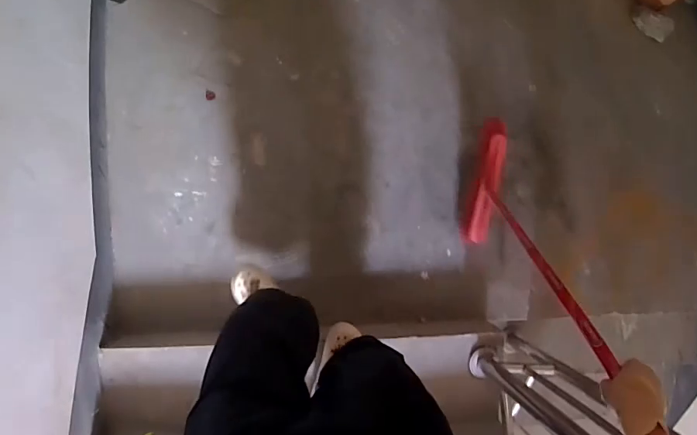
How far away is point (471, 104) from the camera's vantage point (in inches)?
59.27

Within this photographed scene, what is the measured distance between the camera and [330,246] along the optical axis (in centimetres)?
143.3

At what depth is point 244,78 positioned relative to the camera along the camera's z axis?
141.3 cm

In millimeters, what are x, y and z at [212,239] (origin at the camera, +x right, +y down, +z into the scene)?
(-406, 64, 1390)

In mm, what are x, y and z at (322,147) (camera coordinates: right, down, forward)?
(-72, -211, 1437)

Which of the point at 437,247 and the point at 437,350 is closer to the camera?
the point at 437,350

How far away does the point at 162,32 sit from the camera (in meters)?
1.396

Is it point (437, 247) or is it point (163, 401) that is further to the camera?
point (437, 247)

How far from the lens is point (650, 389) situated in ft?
1.421

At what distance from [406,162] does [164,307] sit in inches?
33.97

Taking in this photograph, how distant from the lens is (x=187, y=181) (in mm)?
1398

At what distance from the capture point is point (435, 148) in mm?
1498

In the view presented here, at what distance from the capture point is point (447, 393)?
1266 mm

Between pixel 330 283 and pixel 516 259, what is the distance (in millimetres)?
629

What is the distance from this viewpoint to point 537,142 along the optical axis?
59.16 inches

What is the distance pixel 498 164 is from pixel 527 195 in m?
0.320

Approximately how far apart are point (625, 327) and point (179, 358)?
169.8cm

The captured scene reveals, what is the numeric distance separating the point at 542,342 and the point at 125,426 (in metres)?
1.500

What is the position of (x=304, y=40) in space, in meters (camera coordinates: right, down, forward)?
(-0.112, -0.567, 1.445)

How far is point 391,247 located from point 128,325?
0.841 meters
